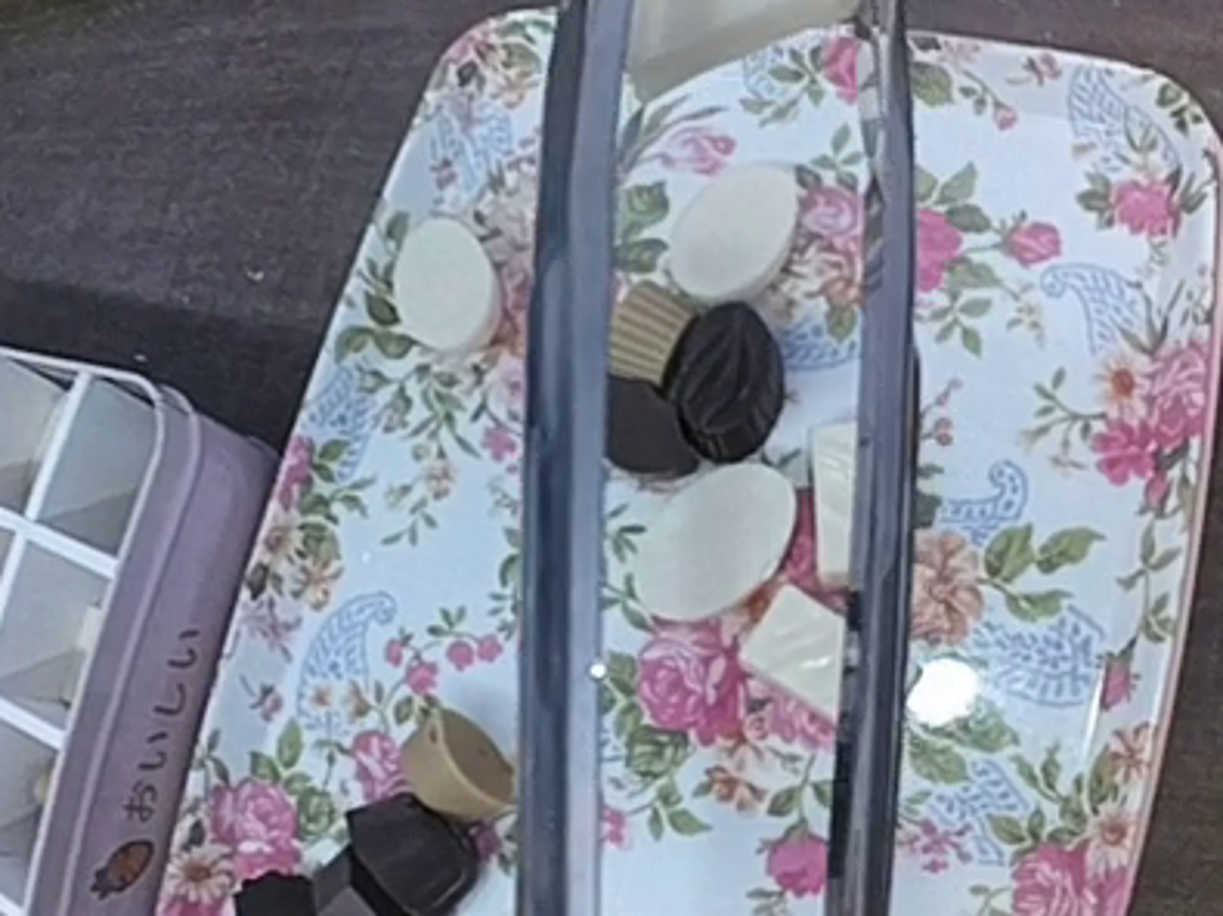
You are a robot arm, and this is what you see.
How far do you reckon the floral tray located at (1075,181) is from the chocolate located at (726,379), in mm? 104 millimeters
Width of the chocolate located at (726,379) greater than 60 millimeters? no
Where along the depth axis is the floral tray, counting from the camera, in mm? 246 millimeters
